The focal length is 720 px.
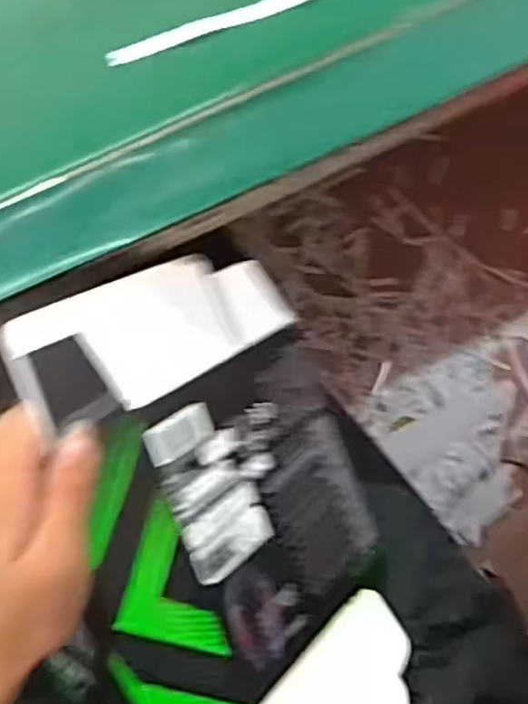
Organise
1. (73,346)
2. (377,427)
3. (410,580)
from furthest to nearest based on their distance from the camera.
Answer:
(377,427)
(410,580)
(73,346)

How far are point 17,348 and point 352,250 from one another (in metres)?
0.927

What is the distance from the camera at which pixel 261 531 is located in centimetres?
44.4

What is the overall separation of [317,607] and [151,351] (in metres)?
0.190

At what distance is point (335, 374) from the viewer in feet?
3.819

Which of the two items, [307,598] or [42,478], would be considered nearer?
[42,478]

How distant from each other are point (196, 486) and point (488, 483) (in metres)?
0.841

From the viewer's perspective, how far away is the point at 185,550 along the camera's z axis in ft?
1.319

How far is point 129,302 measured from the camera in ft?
1.391

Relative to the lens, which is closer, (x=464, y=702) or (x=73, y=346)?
(x=73, y=346)

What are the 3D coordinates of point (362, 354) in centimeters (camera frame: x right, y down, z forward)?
(15.4, -0.3, 116.6)

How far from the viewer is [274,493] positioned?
18.16 inches

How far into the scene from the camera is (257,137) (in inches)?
16.22

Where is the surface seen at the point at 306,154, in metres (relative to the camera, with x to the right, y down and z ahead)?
(0.025, -0.119, 0.418)

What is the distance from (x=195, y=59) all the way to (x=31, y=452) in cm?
25.9

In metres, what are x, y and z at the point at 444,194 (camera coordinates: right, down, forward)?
(0.297, -0.267, 1.188)

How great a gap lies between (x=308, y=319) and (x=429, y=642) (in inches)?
29.05

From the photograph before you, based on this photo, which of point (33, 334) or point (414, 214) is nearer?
point (33, 334)

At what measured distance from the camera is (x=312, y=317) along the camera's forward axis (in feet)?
3.929

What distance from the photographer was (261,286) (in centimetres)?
49.3

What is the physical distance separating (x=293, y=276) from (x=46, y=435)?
85.9 cm

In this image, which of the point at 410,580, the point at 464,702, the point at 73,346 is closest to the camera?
the point at 73,346

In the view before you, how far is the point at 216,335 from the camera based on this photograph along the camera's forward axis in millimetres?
468
